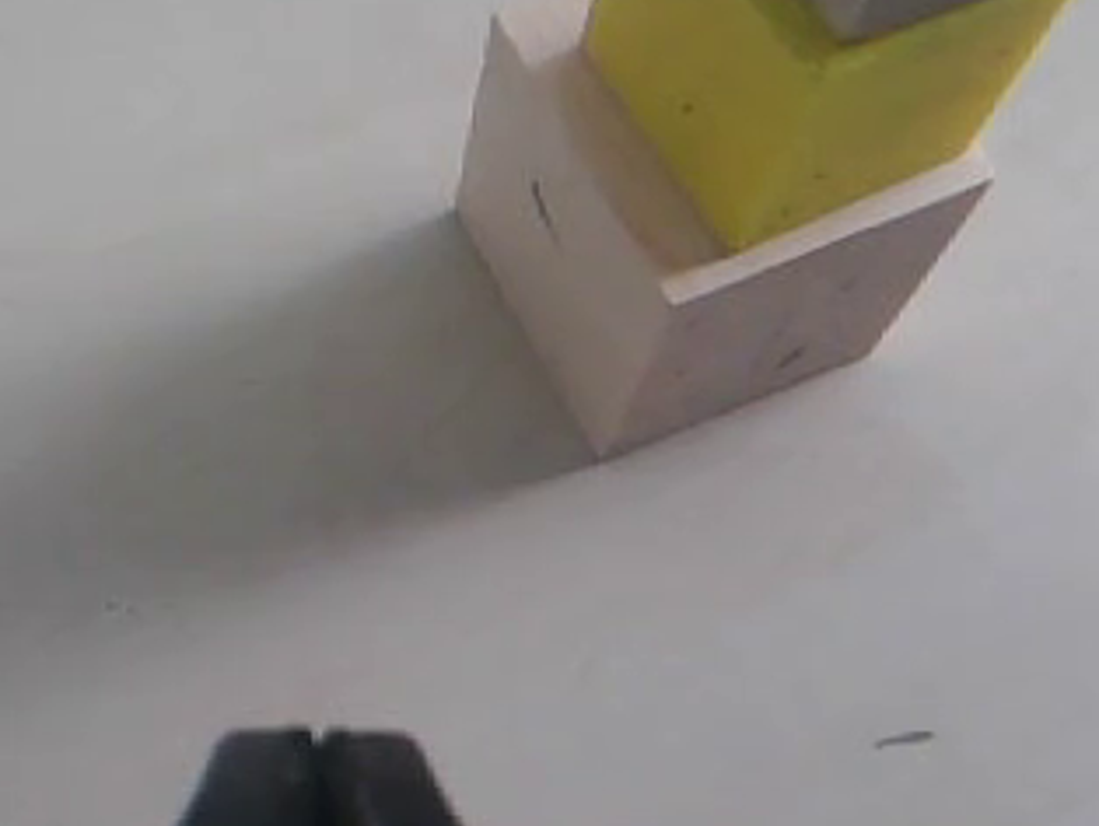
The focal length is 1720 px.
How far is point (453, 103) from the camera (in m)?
0.46
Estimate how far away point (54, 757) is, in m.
0.38
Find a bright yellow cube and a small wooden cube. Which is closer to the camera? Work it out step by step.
Bright yellow cube: pixel (778, 120), depth ~ 31.3 cm
Small wooden cube: pixel (659, 330), depth ~ 35.8 cm
Depths: 31.3 < 35.8
Closer to the camera: bright yellow cube
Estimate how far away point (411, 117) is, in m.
0.46
